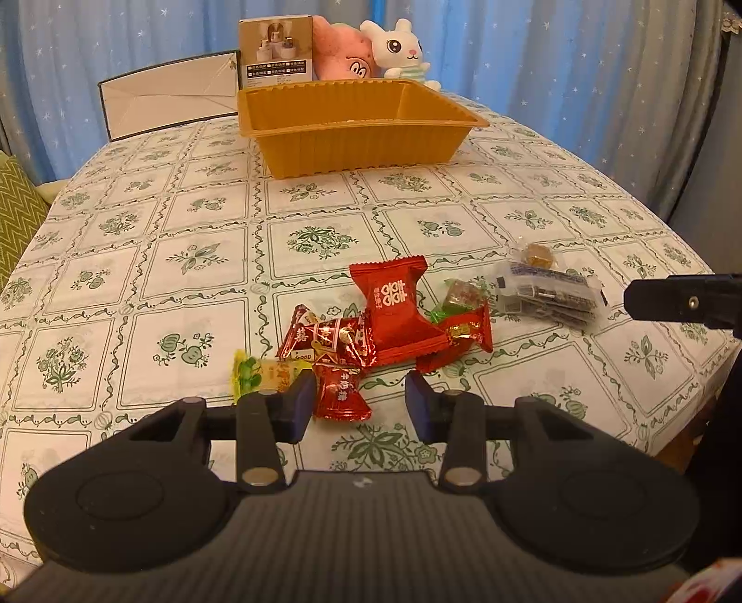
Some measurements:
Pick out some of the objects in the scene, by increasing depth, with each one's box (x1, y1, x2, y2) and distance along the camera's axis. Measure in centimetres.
red candy wrapper: [313, 364, 371, 422], 15.2 cm
yellow wrapped candy: [230, 350, 312, 404], 15.6 cm
red candy wrapper: [416, 301, 493, 373], 17.9 cm
red candy wrapper: [276, 305, 376, 367], 17.9 cm
red candy wrapper: [350, 256, 449, 365], 18.0 cm
clear plastic packet: [431, 279, 487, 323], 20.6 cm
clear plastic packet: [496, 262, 604, 313], 20.6 cm
brown wrapped candy: [524, 244, 554, 269], 25.0 cm
yellow plastic basket: [238, 79, 489, 179], 29.0 cm
white chair: [98, 51, 239, 141], 46.0 cm
brown cardboard box: [238, 15, 313, 89], 49.3 cm
white rabbit plush: [360, 18, 441, 90], 53.1 cm
pink plush toy: [312, 15, 376, 80], 54.1 cm

